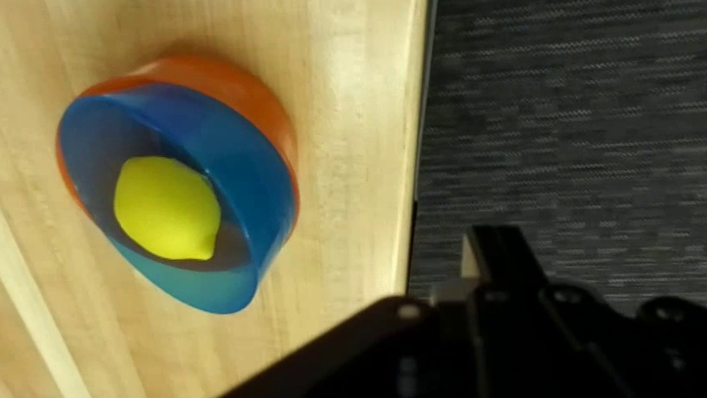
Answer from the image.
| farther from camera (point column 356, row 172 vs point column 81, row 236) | point column 81, row 236 |
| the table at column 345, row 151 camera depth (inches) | 13 |
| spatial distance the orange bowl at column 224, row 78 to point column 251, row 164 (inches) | 2 |
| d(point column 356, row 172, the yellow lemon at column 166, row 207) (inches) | 4 |
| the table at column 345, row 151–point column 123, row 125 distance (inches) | 4 |
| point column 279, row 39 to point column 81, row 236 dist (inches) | 8 |
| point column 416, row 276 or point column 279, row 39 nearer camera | point column 279, row 39 |
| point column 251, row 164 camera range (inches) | 10 |
